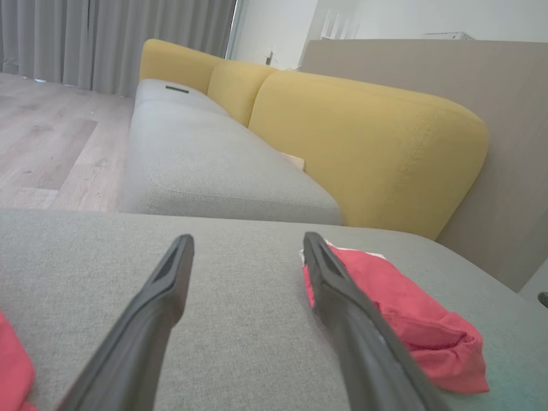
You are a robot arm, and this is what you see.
How far back from the lens is the spot at pixel (487, 85)?
approx. 0.872m

distance from camera to the spot at pixel (362, 305)?
approx. 0.073m

Work out how far the spot at pixel (393, 15) is from the camera's viewpoint.
approx. 1.562m

